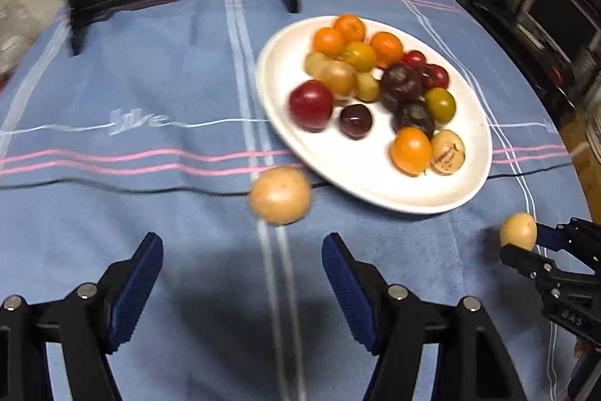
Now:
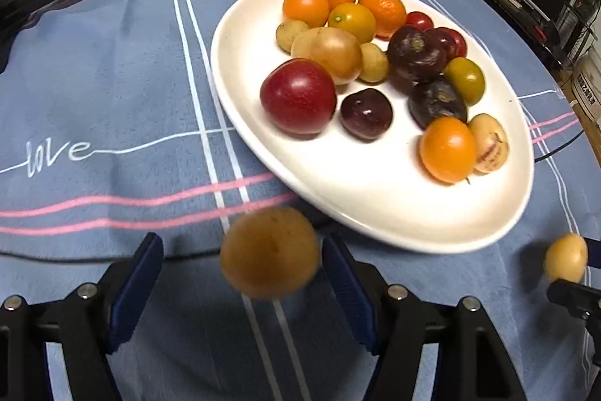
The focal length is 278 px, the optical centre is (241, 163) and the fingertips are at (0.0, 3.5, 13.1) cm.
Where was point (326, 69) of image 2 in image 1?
[330, 88]
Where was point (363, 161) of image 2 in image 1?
[350, 151]
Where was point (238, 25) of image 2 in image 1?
[277, 49]
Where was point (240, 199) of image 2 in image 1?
[267, 162]
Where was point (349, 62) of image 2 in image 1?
[347, 85]
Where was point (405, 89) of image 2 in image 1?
[391, 108]
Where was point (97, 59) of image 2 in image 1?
[169, 58]
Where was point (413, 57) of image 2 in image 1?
[395, 85]
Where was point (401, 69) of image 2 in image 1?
[385, 93]
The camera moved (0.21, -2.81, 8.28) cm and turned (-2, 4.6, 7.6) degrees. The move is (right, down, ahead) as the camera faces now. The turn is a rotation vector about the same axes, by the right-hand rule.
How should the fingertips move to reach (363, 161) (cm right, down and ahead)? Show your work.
Match in image 1: (350, 151)
Lens distortion: small
Corrected for the turn = (350, 151) rotated by (2, -4.6, -7.6) degrees = (322, 129)
Parallax in x = 322 - 363 = -41 px
Pixels from centre = 322 - 241 = 81 px
Depth = (focal length · move right - pixels from centre · move ahead) / parallax = (278 · 0.21 - 81 · 8.28) / (-41) = (58.38 - 670.68) / (-41) = -612.3 / (-41) = 14.9 cm
Right of the camera ≈ 7.1 cm
Down from the camera ≈ -0.1 cm
Offset = (right, down, depth) - fingertips = (7.1, -0.1, 14.9) - (0.0, 3.5, 13.1) = (7.1, -3.6, 1.8) cm
Between the fingers? no
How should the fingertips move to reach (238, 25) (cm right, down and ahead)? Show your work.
Match in image 1: (277, 49)
Lens distortion: too large to triangulate
Estimated depth ≈ 17.7 cm
Right of the camera ≈ -0.2 cm
Down from the camera ≈ -9.7 cm
Offset = (right, down, depth) - fingertips = (-0.2, -9.7, 17.7) - (0.0, 3.5, 13.1) = (-0.2, -13.2, 4.6) cm
Between the fingers? no
